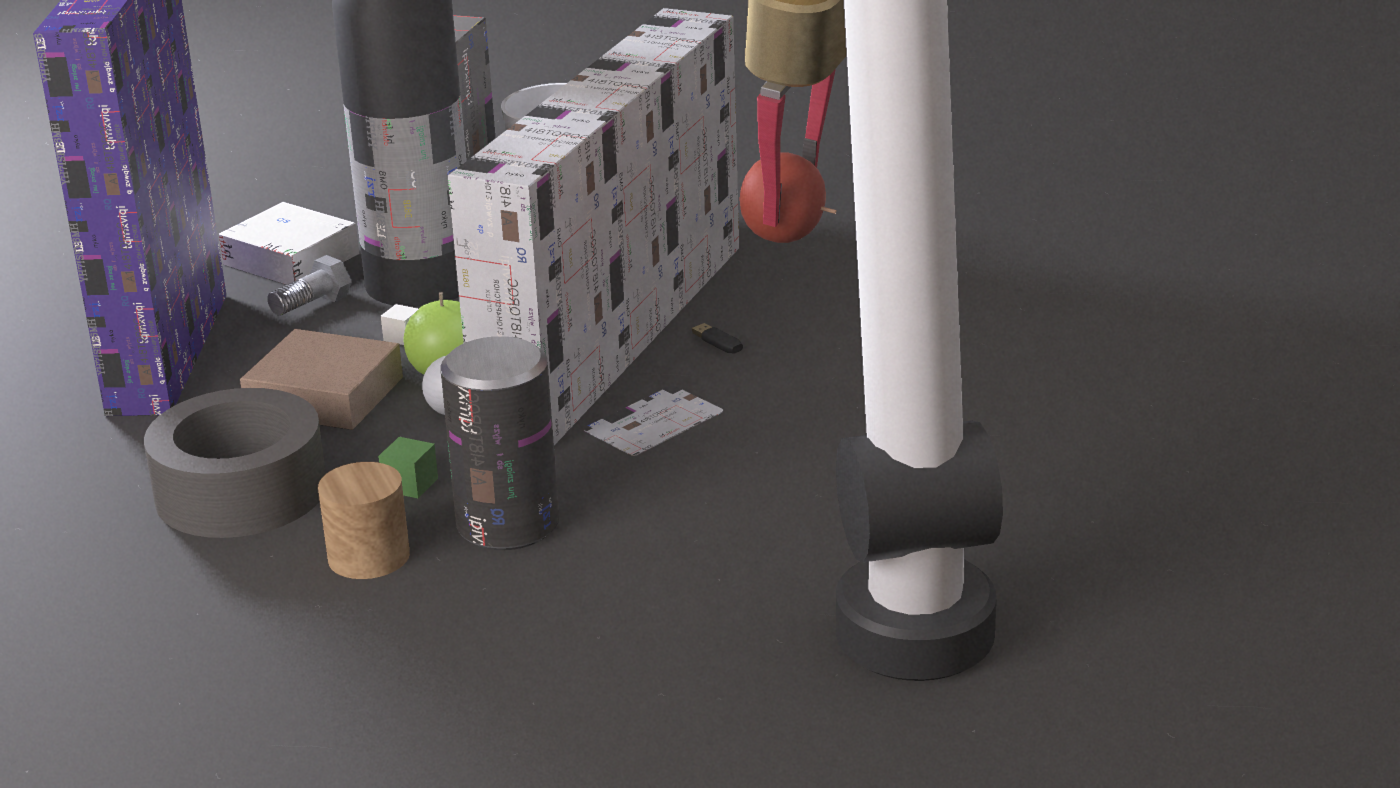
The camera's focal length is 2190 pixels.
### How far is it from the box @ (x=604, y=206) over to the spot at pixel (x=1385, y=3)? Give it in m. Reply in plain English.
My estimate is 1.08 m.

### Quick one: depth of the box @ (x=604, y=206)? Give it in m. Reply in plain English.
1.50 m.

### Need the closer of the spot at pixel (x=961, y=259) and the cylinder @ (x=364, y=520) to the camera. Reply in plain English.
The cylinder @ (x=364, y=520) is nearer.

